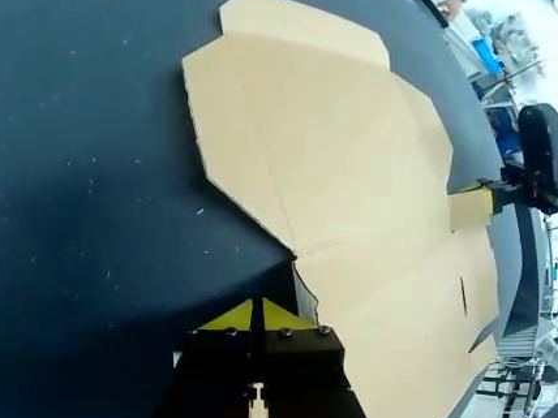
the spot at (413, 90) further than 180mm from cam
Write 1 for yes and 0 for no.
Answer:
1
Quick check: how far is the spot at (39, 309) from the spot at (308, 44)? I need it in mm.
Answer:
My estimate is 232mm.
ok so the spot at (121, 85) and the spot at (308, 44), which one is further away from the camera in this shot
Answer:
The spot at (308, 44) is the more distant one.
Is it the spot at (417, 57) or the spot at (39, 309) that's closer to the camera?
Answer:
The spot at (39, 309), by the look of it.
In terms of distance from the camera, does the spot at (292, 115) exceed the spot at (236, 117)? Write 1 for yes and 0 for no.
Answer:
1
